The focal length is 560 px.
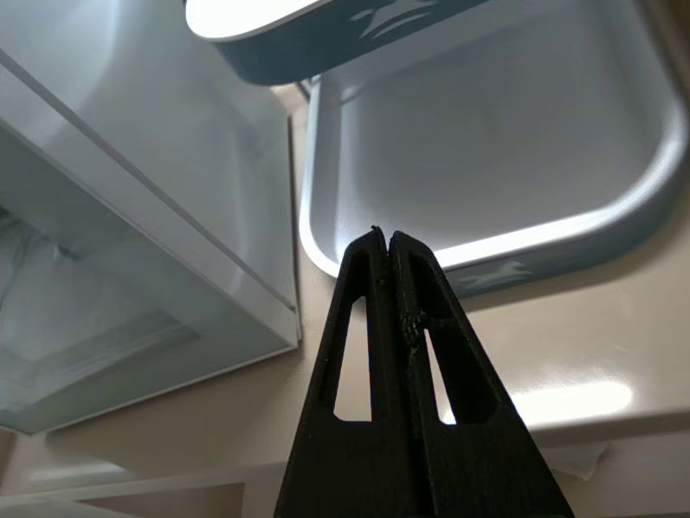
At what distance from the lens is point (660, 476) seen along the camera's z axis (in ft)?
2.537

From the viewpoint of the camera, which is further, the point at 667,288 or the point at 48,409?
the point at 48,409

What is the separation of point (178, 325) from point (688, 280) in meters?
0.410

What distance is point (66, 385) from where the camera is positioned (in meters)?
0.574

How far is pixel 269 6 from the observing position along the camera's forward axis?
38.7 cm

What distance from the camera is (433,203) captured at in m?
0.566

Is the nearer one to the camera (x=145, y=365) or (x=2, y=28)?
(x=2, y=28)

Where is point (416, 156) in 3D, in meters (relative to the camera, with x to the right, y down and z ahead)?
(0.077, -0.110, 0.610)

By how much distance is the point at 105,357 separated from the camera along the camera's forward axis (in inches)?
21.01

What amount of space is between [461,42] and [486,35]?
0.095 feet

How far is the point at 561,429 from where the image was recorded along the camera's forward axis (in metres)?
0.410

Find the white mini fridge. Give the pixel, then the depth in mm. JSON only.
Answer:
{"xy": [174, 97], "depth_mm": 497}

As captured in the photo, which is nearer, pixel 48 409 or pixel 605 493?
pixel 48 409

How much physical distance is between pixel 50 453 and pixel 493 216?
566 mm

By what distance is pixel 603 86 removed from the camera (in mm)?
536

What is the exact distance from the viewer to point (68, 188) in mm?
352

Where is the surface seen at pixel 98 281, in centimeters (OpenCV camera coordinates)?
(-19.1, 1.7, 43.4)

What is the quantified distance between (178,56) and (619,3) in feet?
1.340
